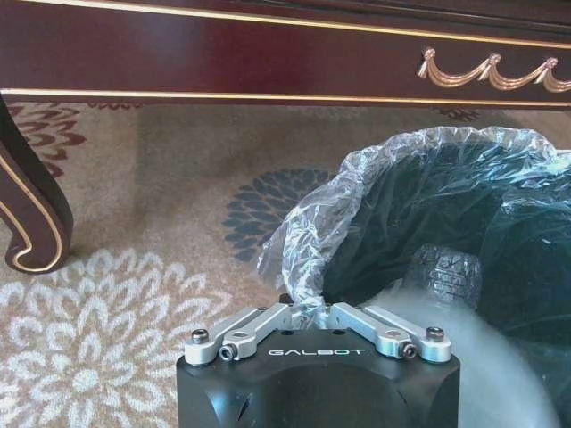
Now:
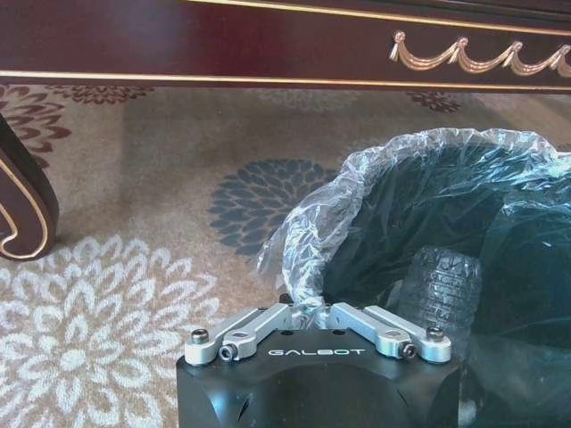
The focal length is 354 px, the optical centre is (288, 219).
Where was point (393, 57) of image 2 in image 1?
[421, 74]
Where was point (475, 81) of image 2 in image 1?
[505, 98]
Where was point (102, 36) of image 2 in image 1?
[122, 54]
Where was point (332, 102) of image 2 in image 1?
[348, 109]
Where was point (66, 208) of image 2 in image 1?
[80, 218]
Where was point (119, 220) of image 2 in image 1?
[134, 232]
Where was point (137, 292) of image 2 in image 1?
[151, 309]
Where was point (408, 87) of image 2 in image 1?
[436, 104]
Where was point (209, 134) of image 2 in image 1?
[224, 142]
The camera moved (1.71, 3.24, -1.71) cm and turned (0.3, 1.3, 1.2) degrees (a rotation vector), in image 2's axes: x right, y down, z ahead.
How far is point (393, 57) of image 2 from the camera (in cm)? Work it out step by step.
Same point in image 1: (421, 74)
Lens distortion: small
Without the rotation = (421, 74) rotated by (-0.3, -1.3, -1.2) degrees = (409, 75)
Parallax in y = 75 − 57 = 18 px
Pixels from centre = 75 − 219 = -144 px
Depth = (focal length × move down − pixels from centre × move ahead) / parallax = (354 × 3.24 − (-144) × (-1.71)) / 18 = (1146.96 − 246.24) / 18 = 900.72 / 18 = 50.0 cm
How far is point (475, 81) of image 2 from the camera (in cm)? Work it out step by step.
Same point in image 1: (505, 98)
Lens distortion: small
Without the rotation = (505, 98) rotated by (-0.3, -1.3, -1.2) degrees = (491, 97)
Parallax in x = 491 − 475 = 16 px
Pixels from centre = 491 − 288 = 203 px
Depth = (focal length × move right − pixels from centre × move ahead) / parallax = (354 × 1.71 − 203 × (-1.71)) / 16 = (605.34 − (-347.13)) / 16 = 952.47 / 16 = 59.5 cm
